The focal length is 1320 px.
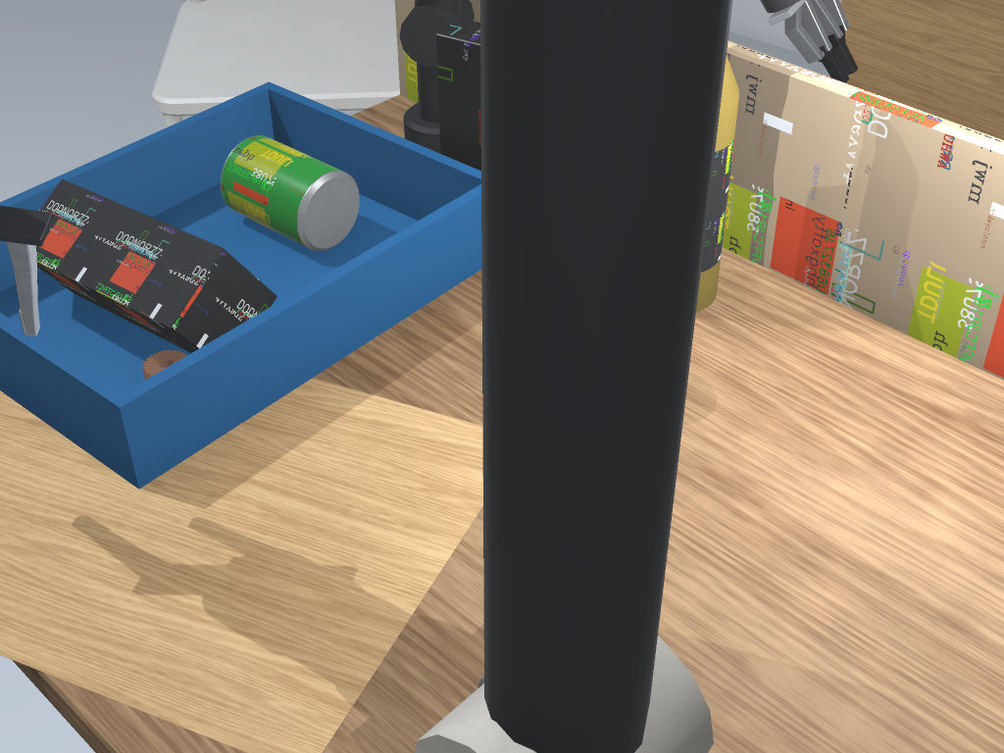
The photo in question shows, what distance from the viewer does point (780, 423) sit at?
3.252ft

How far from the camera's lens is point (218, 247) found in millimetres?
969

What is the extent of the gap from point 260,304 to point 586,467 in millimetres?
635

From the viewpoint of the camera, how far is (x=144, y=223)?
101.4 cm

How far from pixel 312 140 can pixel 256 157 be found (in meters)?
0.109

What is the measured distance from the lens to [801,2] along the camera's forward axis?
1150 millimetres

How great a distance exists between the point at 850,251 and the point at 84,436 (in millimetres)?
625

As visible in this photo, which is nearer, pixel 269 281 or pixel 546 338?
pixel 546 338

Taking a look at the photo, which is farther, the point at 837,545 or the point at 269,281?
the point at 269,281

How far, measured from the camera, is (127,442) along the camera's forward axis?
2.987 ft

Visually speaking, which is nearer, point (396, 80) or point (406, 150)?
point (406, 150)

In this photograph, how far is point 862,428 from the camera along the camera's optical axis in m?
0.985

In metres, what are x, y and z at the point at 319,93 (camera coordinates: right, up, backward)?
(-0.285, 0.441, -2.058)

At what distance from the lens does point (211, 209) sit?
4.051ft

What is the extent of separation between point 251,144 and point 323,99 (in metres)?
0.908

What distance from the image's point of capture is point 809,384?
1027mm

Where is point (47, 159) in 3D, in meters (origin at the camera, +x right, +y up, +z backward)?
(-0.979, 0.468, -2.846)
